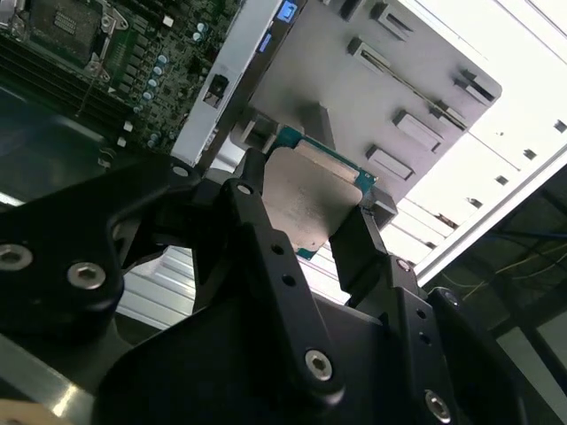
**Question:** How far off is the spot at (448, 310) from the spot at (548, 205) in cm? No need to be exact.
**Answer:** 152 cm

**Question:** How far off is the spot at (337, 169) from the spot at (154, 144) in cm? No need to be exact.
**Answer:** 30 cm

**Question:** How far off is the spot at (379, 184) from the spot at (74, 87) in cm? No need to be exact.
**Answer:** 35 cm

